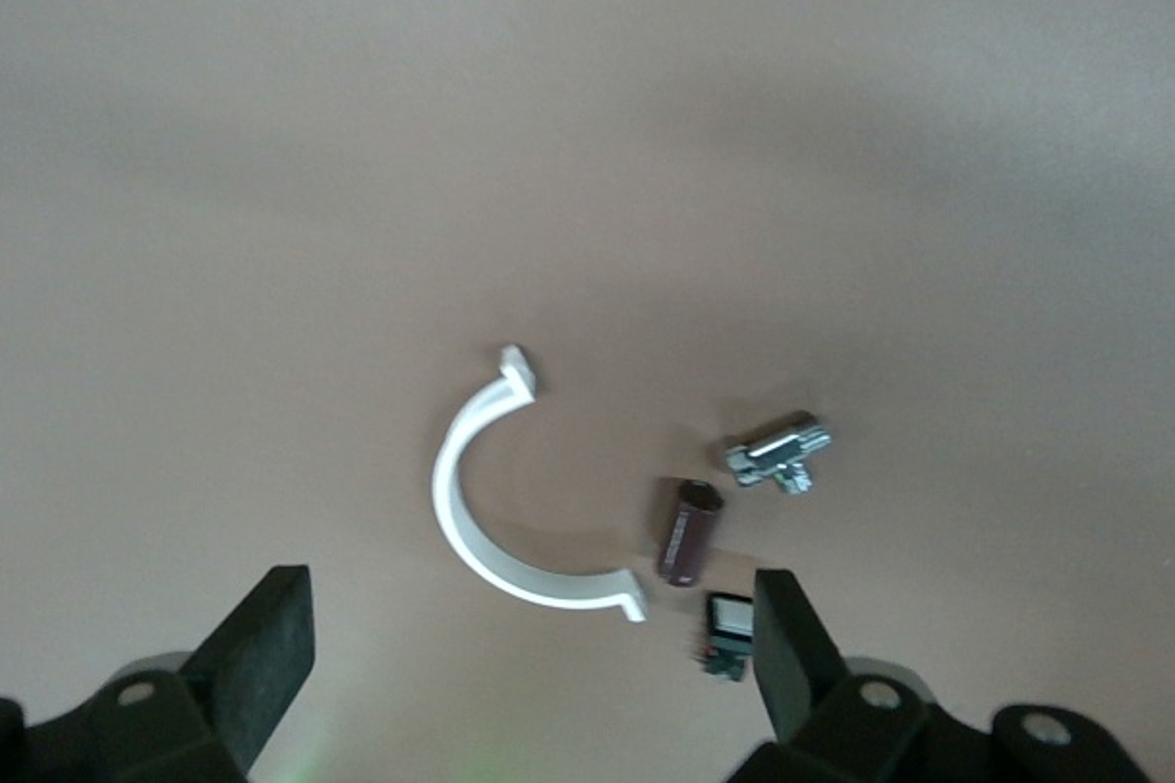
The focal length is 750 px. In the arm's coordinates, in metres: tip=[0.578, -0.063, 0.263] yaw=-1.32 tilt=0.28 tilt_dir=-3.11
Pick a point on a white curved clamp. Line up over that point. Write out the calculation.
White curved clamp: at (563, 590)
Going straight down, the gripper lands at: (588, 268)
Error right in the image ≈ -0.019 m
Error up in the image ≈ -0.213 m
Image right, in the arm's axes = (cos(yaw), sin(yaw)) = (cos(-1.32), sin(-1.32)) = (0.248, -0.969)
Image up, in the arm's axes = (-sin(yaw), cos(yaw)) = (0.969, 0.248)
Move = error right × image right + error up × image up = -0.019 × (0.248, -0.969) + (-0.213) × (0.969, 0.248) = (-0.211, -0.034) m
Goal = tip + move = (0.578, -0.063) + (-0.211, -0.034) = (0.367, -0.097) m
Distance to move = √((-0.211)² + (-0.034)²) = 0.214 m
Lined up before moving (within 0.02 m)? 0.214 ≥ 0.02, so no
